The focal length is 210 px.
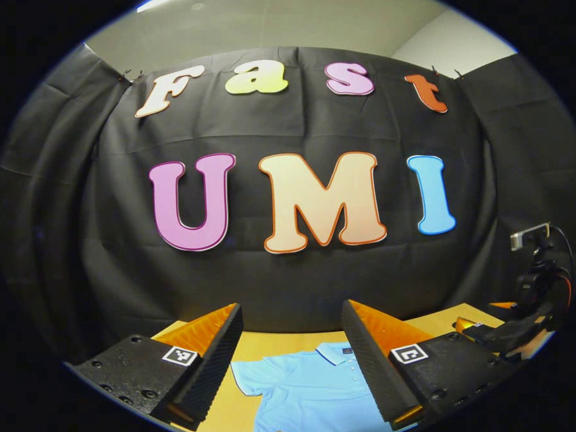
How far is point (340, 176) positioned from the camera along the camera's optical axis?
0.541m

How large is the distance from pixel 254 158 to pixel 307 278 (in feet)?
1.333

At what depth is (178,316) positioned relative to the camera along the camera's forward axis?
1.835ft

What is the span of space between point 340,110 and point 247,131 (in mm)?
315

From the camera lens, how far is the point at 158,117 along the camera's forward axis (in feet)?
1.965

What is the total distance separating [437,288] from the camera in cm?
48.4

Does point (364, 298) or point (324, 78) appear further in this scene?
point (324, 78)

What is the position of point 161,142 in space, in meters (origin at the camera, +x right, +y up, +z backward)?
(-0.449, 0.293, -0.581)

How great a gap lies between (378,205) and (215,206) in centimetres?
45.3

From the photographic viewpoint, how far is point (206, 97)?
608mm

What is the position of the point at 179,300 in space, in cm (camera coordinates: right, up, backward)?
(-36.0, -31.6, -55.3)

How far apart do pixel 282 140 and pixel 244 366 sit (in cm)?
70.5

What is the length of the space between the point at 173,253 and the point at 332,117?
698 millimetres

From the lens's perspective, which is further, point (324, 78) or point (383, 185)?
point (324, 78)

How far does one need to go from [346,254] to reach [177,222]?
49.9 centimetres

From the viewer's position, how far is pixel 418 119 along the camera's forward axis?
563 millimetres

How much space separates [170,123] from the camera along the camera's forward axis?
0.591 m

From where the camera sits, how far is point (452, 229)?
1.624 ft

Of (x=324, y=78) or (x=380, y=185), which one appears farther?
(x=324, y=78)

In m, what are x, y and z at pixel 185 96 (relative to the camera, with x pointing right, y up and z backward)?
(-0.414, 0.543, -0.614)

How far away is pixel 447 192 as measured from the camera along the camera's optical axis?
511mm
